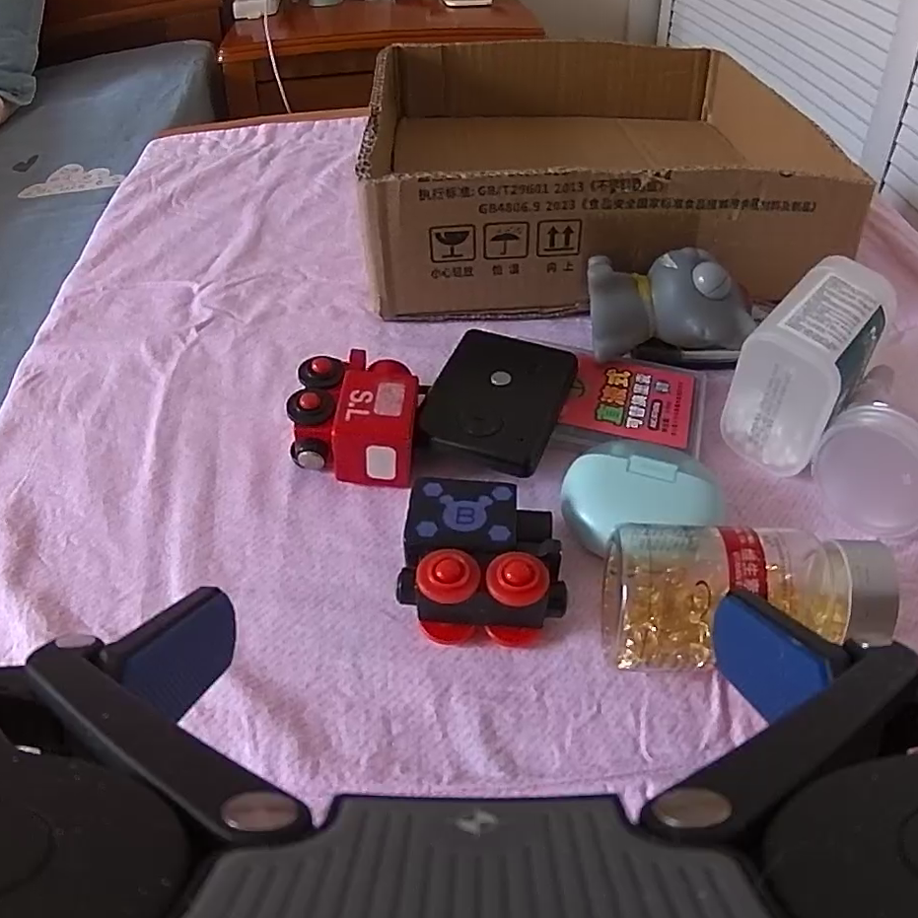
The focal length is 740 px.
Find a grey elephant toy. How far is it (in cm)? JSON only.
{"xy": [689, 303], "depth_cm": 29.1}
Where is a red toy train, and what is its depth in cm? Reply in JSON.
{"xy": [355, 410], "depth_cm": 26.8}
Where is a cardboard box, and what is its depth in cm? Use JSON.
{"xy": [766, 192], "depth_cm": 31.2}
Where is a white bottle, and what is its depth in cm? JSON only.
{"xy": [810, 352], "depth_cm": 24.5}
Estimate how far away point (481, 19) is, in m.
0.99
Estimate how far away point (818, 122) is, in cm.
86.2
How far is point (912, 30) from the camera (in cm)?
58.7
